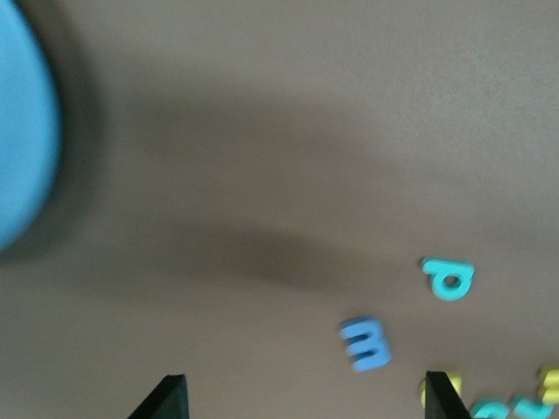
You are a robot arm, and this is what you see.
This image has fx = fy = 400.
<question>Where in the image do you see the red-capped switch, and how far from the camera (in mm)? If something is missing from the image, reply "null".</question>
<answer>null</answer>
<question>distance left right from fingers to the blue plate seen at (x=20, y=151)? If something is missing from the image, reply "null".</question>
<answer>Estimate: 167 millimeters to the left.</answer>
